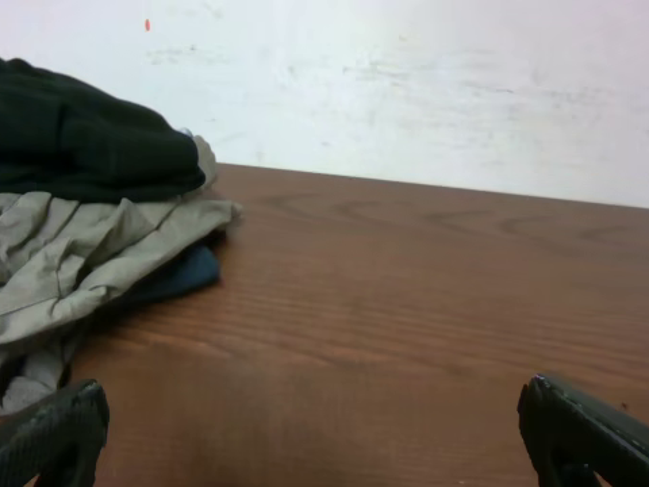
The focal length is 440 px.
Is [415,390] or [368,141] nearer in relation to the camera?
[415,390]

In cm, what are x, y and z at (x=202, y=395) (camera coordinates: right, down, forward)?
(-8.1, 10.0, 28.7)

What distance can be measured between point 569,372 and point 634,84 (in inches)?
16.74

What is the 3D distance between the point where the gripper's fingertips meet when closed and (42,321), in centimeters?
19.7

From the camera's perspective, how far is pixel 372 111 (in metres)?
0.58

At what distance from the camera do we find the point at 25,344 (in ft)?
0.83

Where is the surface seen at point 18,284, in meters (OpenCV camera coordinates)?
(-0.164, 0.022, 0.229)

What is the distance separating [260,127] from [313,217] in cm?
16.4

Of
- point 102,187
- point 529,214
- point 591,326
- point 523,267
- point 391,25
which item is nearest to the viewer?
point 102,187

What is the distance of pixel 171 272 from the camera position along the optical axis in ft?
1.11

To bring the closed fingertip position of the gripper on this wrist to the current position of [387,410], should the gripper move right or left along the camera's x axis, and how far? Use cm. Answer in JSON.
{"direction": "right", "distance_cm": 4.5}

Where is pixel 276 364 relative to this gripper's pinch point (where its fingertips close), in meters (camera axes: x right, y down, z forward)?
(-0.032, 0.054, 0.222)

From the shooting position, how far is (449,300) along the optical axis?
40.7 centimetres

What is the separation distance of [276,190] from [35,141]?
12.37 inches

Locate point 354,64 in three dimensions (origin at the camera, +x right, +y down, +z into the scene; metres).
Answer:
(0.037, -0.223, 0.546)

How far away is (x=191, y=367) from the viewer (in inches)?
12.03

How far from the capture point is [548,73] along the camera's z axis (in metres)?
0.56

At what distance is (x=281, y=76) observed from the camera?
554 mm

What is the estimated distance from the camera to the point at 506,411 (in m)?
0.31

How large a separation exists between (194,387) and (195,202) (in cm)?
16.0

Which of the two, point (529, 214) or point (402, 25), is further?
point (529, 214)

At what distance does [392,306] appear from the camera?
0.39m

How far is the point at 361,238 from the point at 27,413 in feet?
1.38

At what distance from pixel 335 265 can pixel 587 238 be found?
0.33m

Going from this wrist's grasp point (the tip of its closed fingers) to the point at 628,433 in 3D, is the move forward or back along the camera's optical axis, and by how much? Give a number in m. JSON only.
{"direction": "back", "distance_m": 0.028}

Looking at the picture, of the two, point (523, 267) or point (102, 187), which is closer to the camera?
point (102, 187)

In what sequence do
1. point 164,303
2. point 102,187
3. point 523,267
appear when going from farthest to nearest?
point 523,267 > point 164,303 > point 102,187
